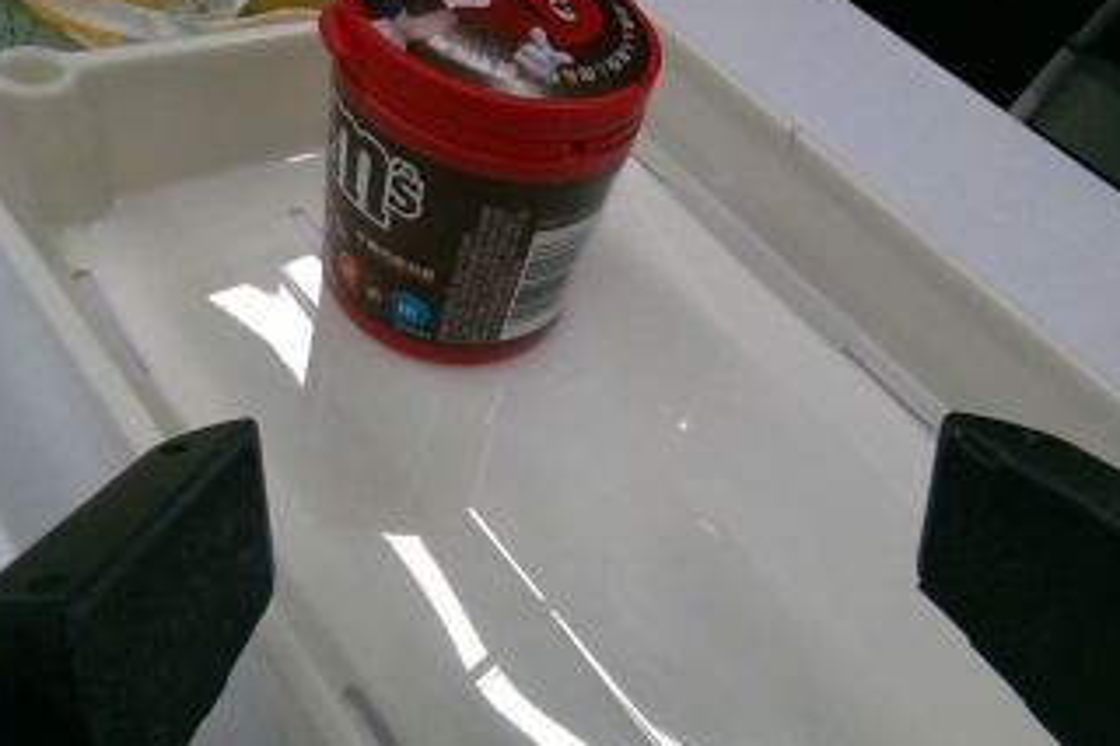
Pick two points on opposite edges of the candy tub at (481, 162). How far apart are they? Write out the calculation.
Real size: about 6.0 cm
Opposite edges: (327, 169), (617, 169)
Apparent size = 617 - 327 = 290 px
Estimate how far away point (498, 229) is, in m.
0.15
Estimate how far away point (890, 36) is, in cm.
40.5
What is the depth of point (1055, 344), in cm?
19.7
